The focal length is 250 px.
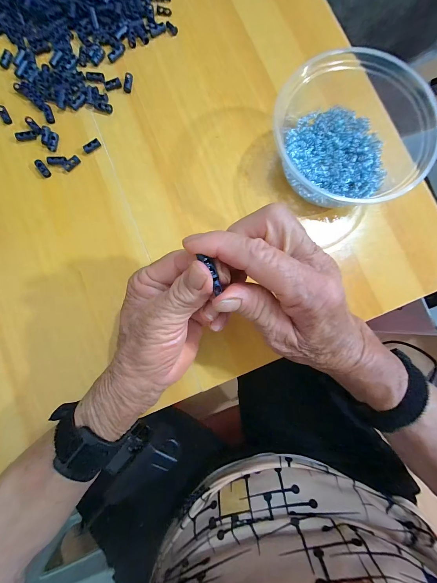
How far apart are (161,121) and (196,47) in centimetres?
10.0

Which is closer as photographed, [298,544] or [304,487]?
[298,544]

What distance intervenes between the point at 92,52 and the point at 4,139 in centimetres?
13.6

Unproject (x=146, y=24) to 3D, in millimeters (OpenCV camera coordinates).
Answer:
(-81, -299, 282)

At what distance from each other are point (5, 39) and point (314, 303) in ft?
1.418

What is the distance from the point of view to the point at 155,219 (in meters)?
0.259

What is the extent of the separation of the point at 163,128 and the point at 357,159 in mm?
204

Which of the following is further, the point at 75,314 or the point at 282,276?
the point at 75,314

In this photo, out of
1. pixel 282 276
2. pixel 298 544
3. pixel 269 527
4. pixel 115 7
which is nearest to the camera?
pixel 282 276

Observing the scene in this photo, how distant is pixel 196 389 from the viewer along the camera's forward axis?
0.242 m

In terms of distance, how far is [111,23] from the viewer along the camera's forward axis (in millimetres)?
277

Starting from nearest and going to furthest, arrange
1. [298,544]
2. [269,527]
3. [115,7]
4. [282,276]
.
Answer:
[282,276] < [298,544] < [269,527] < [115,7]

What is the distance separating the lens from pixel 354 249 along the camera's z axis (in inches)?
10.19

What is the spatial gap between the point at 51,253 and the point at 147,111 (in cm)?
18.3

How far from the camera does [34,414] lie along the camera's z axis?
24.3 centimetres

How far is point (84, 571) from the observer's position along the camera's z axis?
48.5 cm

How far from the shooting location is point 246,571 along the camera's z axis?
0.197 meters

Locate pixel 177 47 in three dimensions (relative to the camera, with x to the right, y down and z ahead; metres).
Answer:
(-0.047, -0.275, 0.284)

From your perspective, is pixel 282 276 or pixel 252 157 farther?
pixel 252 157

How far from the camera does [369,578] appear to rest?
172 millimetres

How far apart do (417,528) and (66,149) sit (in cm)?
52.8

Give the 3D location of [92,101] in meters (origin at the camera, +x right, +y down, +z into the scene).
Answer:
(-0.136, -0.205, 0.272)

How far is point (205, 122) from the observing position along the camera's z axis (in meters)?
0.272
